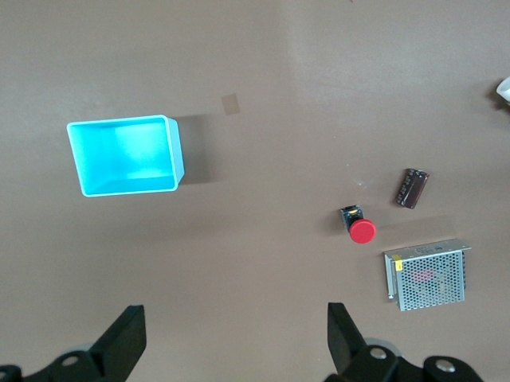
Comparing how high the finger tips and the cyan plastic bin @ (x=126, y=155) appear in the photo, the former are lower.
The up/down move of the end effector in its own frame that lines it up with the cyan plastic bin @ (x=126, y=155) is 96 mm up.
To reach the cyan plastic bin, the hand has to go left.
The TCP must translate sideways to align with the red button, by 164 mm right.
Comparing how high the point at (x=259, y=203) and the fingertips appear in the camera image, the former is higher.
